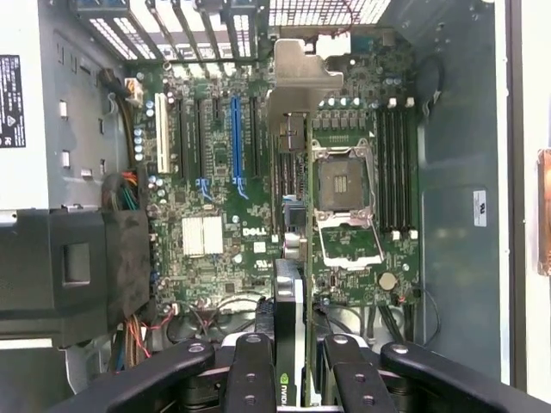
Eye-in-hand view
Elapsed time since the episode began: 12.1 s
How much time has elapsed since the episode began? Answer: 12.1 seconds
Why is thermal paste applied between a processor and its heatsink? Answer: It fills tiny air gaps so that heat passes more easily from the processor to the heatsink.
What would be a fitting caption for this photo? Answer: Robot gripper working inside an open computer
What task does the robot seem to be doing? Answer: It seems to be installing or removing a graphics card in a desktop computer.
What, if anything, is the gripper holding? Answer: The gripper is holding a graphics card edge-on between its black fingers.
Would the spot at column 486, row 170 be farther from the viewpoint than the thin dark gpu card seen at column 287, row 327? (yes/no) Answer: yes
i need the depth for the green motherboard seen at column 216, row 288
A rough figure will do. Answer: 0.39 m
